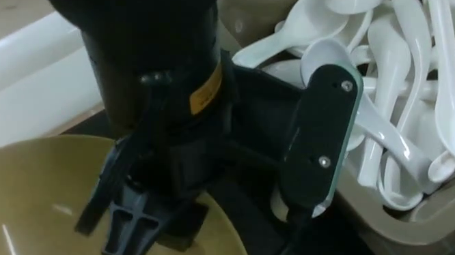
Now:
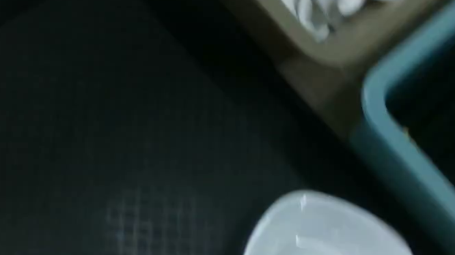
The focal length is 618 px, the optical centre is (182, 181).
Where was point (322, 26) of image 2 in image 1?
[414, 194]
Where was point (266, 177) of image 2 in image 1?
out of view
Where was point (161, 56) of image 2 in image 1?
[236, 222]
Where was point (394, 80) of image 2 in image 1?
out of view
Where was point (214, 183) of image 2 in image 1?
out of view
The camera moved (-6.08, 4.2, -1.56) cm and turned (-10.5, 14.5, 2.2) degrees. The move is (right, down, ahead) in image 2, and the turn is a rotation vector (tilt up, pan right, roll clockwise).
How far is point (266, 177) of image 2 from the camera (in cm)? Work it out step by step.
Same point in image 1: out of view, so can't triangulate
Estimated depth ≈ 46.9 cm
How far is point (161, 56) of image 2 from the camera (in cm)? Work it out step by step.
Same point in image 1: (236, 222)
Lens distortion: small
Corrected for the turn = (236, 222) rotated by (10.5, -14.5, -2.2) degrees = (77, 109)
Shift in x = 77 − 161 = -84 px
Pixels from centre = 77 − 182 = -105 px
Depth = (focal length × move right − pixels from centre × move ahead) / shift = (618 × (-6.08) − (-105) × (-1.56)) / (-84) = (-3757.44 − 163.8) / (-84) = -3921.24 / (-84) = 46.7 cm
